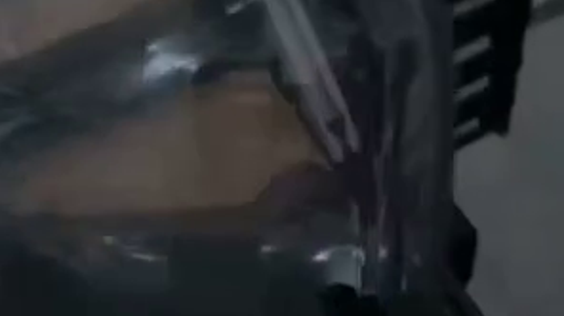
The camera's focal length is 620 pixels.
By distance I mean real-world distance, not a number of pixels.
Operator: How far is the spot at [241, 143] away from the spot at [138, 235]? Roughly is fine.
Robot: 49 millimetres
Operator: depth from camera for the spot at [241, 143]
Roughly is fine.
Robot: 222 millimetres
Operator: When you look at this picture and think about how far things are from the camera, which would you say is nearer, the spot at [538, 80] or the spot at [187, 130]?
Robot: the spot at [187, 130]
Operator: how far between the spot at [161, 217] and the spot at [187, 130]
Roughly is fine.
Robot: 33 millimetres
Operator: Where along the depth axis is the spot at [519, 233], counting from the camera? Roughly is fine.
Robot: 1253 millimetres
